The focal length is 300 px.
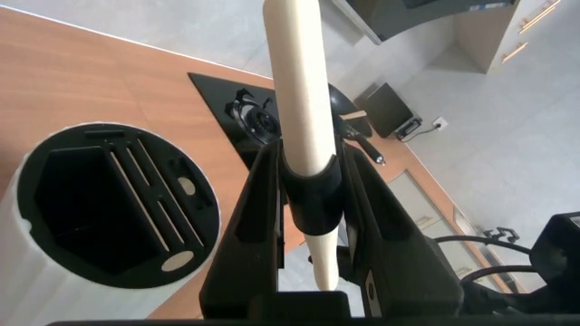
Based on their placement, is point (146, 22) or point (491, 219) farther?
point (491, 219)

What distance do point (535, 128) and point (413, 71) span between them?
0.748 metres

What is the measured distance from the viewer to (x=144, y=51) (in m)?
0.615

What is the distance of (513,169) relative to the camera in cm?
169.3

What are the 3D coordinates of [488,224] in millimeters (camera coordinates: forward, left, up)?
(1737, -1196, -337)

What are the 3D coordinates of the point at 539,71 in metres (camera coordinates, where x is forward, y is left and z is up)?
(1.604, -1.400, 0.541)

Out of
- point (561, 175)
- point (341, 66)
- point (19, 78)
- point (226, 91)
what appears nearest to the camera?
point (19, 78)

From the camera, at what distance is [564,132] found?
1.567 metres

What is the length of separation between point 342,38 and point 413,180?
891 mm

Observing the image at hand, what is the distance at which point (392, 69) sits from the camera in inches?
64.59

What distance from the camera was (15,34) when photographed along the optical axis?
42.5cm

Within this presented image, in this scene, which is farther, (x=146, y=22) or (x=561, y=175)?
(x=561, y=175)

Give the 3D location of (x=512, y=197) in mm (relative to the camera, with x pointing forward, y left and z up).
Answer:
(1687, -1307, -174)

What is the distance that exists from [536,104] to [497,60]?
1.236 ft

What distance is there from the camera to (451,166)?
72.29 inches

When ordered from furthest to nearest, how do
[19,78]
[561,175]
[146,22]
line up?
[561,175]
[146,22]
[19,78]

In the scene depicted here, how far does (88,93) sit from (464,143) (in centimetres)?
195.9

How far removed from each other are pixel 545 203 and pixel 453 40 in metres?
1.076

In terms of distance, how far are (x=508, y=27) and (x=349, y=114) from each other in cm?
71.0

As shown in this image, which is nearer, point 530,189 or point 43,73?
point 43,73

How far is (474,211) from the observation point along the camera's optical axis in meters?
1.770

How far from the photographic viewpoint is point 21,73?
0.394m

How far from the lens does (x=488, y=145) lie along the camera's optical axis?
69.01 inches
